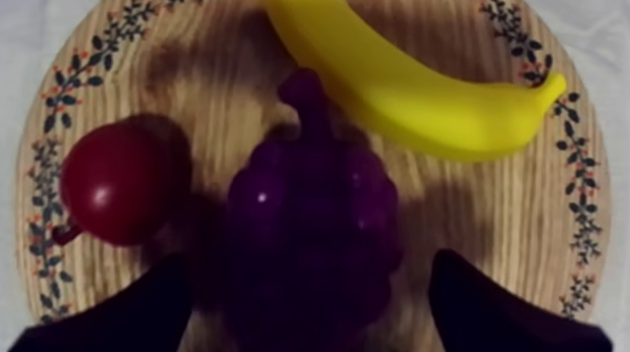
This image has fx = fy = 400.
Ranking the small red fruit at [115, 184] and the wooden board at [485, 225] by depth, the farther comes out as the wooden board.
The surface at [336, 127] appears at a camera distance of seventeen centimetres.
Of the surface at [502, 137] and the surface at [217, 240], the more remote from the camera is the surface at [217, 240].
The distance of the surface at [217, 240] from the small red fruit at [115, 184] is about six centimetres.
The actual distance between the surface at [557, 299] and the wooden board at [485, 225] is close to six centimetres.
